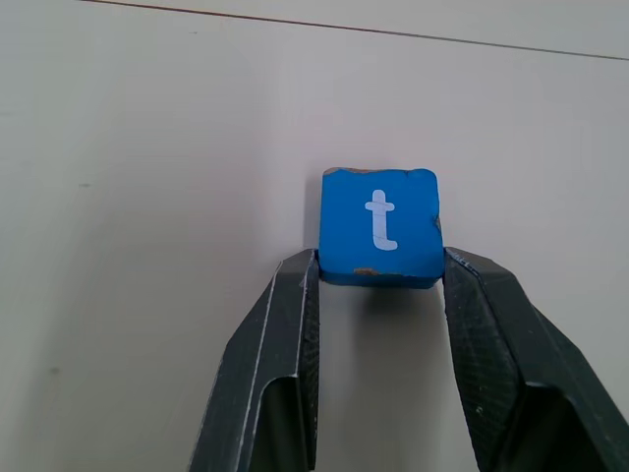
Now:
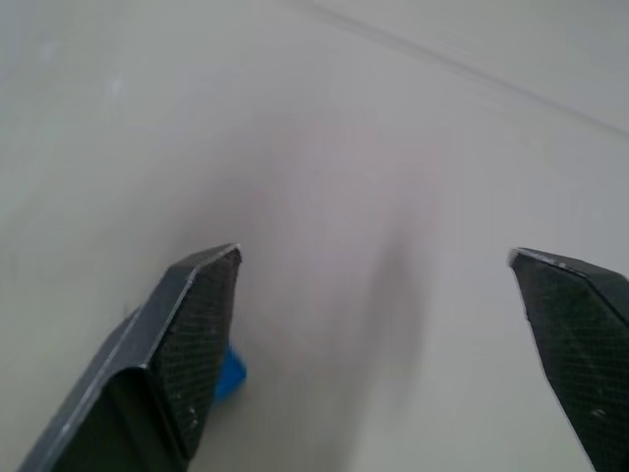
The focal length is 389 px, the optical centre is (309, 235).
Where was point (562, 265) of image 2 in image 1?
on the gripper
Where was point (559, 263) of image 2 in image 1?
on the gripper
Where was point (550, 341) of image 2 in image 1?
on the gripper
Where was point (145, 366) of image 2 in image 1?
on the gripper
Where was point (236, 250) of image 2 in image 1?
on the gripper
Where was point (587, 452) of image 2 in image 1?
on the gripper
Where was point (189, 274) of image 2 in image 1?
on the gripper
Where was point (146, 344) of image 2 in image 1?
on the gripper
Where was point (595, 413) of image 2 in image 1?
on the gripper
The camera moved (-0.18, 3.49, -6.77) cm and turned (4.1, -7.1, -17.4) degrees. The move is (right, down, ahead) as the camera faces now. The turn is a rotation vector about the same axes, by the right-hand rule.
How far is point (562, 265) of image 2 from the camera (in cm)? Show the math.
In image 1: it moves with the camera, so can't triangulate
Depth by eye: about 7.8 cm
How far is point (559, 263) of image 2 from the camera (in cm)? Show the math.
In image 1: it moves with the camera, so can't triangulate
Depth by eye: about 7.9 cm
